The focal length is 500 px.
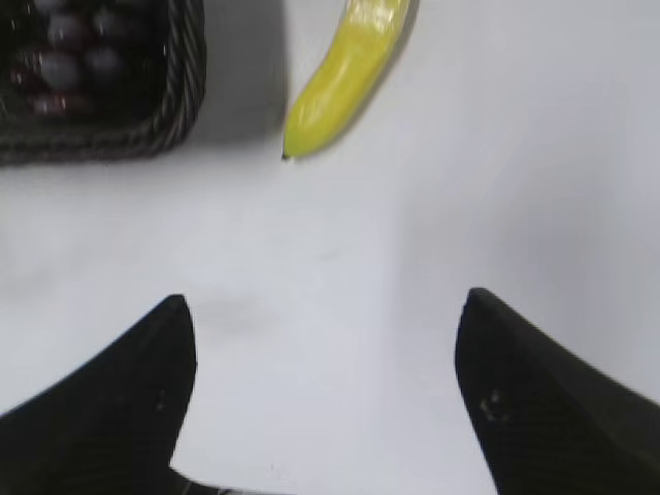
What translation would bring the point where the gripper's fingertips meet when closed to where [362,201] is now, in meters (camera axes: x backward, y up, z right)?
(-0.209, 0.043, 0.021)

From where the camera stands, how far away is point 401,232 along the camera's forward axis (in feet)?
1.087

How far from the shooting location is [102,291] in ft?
1.168

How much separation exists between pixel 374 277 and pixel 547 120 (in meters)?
0.146

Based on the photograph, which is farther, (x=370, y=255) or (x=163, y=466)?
(x=370, y=255)

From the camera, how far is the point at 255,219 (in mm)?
338

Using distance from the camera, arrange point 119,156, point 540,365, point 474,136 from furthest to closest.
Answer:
point 474,136 > point 119,156 > point 540,365

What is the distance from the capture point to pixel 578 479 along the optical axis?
0.069 meters

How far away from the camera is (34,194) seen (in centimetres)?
34.8

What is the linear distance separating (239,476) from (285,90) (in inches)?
10.88

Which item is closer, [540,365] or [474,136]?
[540,365]

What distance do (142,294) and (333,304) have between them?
133 millimetres

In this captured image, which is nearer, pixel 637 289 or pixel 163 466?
pixel 163 466

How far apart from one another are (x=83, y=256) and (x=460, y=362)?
31.0 cm

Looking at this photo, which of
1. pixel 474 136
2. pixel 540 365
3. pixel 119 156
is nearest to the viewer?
pixel 540 365

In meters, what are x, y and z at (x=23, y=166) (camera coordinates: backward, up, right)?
(-0.345, 0.042, -0.209)

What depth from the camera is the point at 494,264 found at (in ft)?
1.083

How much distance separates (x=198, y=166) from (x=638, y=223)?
0.928 feet

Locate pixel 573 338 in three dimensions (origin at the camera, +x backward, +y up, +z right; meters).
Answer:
(-0.335, -0.072, 0.159)

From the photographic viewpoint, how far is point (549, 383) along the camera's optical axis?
0.080m

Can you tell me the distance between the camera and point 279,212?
1.102ft

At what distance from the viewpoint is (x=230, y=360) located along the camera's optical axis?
357 mm

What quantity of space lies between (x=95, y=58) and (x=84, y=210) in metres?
0.104

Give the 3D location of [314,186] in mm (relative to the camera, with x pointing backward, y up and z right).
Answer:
(-331, 28, -12)

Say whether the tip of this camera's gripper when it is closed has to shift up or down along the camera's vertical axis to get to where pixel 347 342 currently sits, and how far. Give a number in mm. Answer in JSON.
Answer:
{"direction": "down", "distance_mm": 53}

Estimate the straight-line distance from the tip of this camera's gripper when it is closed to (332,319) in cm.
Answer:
22.8

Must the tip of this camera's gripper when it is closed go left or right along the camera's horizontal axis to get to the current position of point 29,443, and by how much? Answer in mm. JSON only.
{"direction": "left", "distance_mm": 38}
